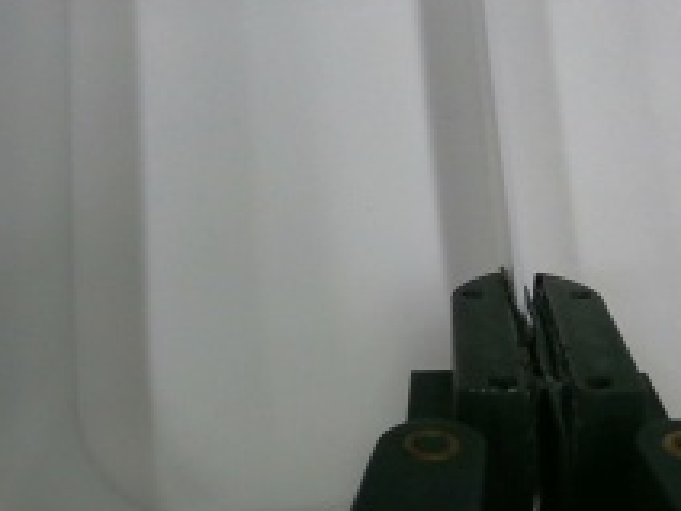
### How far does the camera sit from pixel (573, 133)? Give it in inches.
7.6 in

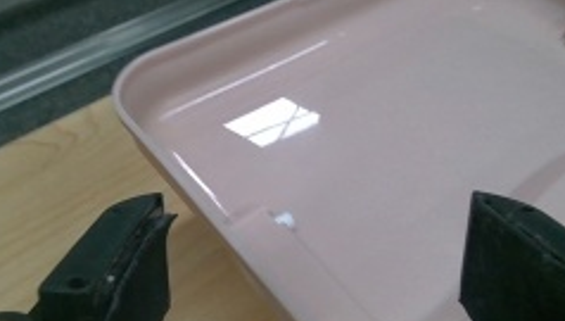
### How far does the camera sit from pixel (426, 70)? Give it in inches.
8.7 in

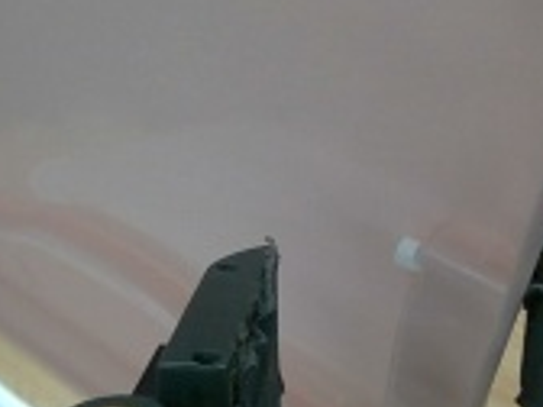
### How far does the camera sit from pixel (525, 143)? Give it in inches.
4.1 in

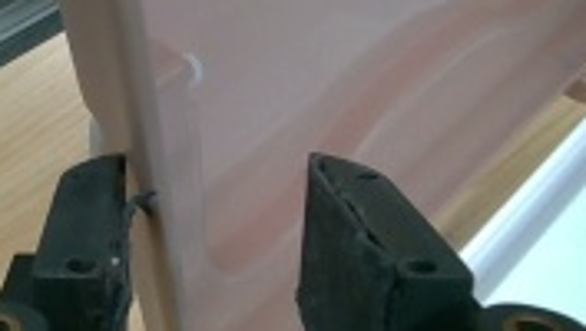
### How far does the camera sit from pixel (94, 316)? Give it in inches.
2.7 in

